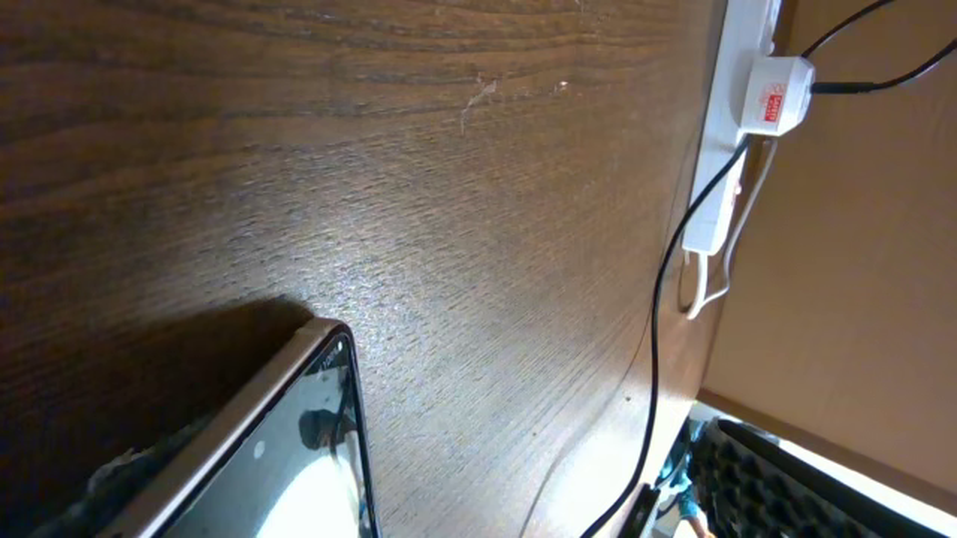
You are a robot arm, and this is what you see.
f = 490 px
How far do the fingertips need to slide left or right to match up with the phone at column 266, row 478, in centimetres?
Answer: left: 4.0 centimetres
